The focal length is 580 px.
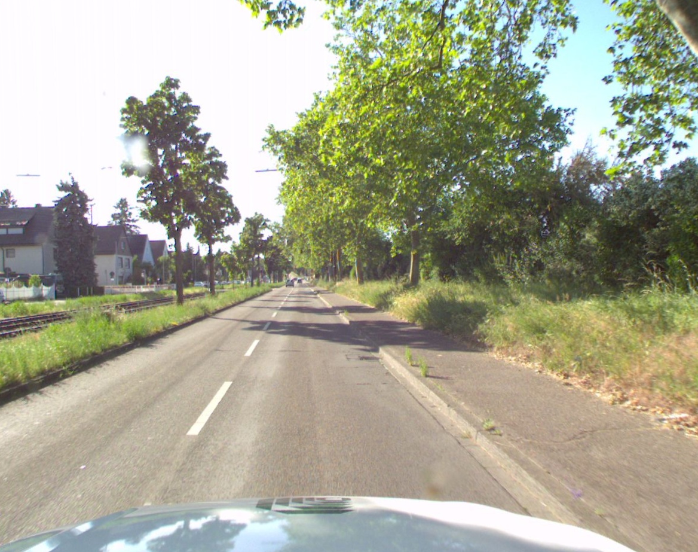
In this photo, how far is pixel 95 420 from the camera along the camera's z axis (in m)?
6.13

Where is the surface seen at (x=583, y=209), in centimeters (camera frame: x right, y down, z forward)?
(869, -249, 2275)

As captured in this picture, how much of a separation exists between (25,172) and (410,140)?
104 ft

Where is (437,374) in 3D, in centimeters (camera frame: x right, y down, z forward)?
(122, 139, 853)

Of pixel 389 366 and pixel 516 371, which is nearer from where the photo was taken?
pixel 516 371

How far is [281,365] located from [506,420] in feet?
16.9

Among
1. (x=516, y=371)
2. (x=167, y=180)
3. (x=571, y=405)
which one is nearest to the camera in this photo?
(x=571, y=405)

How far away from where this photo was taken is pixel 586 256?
70.2ft

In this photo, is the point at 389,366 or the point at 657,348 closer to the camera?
the point at 657,348

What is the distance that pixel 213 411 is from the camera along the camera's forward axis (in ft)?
21.6

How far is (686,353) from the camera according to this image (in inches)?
244

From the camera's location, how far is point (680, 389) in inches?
225

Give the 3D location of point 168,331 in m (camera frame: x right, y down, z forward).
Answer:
(-5.34, 1.60, 16.47)

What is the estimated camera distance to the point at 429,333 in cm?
1399

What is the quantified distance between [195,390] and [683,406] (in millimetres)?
5644

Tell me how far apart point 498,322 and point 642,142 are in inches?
149

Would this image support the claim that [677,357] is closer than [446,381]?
Yes

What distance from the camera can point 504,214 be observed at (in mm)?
26928

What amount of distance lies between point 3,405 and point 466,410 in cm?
566

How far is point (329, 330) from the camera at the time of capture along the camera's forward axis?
16827mm

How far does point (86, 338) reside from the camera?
10.8m

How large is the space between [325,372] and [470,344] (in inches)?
137

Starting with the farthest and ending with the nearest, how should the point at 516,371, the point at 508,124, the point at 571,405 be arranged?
1. the point at 508,124
2. the point at 516,371
3. the point at 571,405
